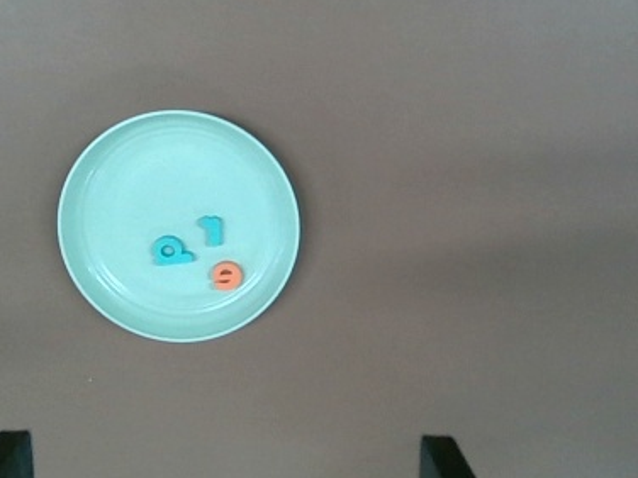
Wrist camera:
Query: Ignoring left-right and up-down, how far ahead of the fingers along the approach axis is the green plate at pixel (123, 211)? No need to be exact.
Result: 40 centimeters
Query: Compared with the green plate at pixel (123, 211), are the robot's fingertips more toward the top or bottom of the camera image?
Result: Bottom
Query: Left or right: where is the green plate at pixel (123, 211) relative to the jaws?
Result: Left
